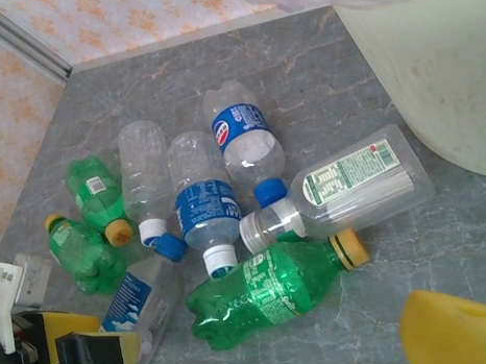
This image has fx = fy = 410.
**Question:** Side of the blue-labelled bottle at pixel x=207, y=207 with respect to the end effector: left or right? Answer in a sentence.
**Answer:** To reach the blue-labelled bottle at pixel x=207, y=207, the hand has to go right.

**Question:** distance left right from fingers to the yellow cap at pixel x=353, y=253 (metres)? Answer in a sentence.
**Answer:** Laterally, the yellow cap at pixel x=353, y=253 lies away from the gripper tips by 0.122m right.

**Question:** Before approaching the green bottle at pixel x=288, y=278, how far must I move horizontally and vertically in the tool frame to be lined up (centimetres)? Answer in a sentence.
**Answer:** In gripper coordinates, pointing the fingers straight at the green bottle at pixel x=288, y=278 calls for a shift of 7.3cm right and 15.6cm down.

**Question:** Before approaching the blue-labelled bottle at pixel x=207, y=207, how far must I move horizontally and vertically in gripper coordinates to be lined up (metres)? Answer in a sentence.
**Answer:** To center the blue-labelled bottle at pixel x=207, y=207 on the tool axis, the gripper moves 0.010m right and 0.151m down.

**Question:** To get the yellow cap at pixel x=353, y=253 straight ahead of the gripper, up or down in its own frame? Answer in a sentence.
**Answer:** For pointing at the yellow cap at pixel x=353, y=253, the required vertical shift in the end effector's frame is down.

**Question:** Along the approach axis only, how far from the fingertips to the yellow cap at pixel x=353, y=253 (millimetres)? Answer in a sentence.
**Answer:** The fingertips would come level with the yellow cap at pixel x=353, y=253 after a forward move of 184mm.

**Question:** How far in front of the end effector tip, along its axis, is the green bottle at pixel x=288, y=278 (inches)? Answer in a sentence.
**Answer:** Moving straight along its axis, the tool tip reaches the level of the green bottle at pixel x=288, y=278 after 7.1in.

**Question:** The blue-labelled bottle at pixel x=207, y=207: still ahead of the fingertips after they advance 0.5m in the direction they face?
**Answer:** No.

